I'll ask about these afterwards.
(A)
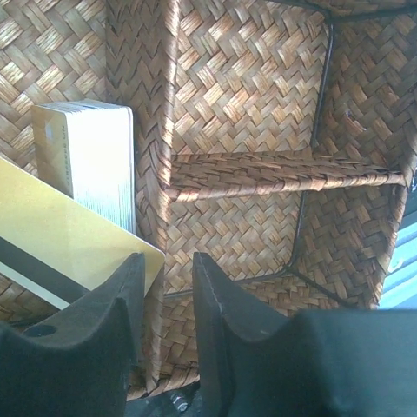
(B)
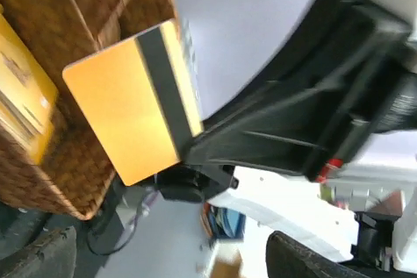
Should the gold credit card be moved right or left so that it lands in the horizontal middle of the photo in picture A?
right
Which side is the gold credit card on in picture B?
left
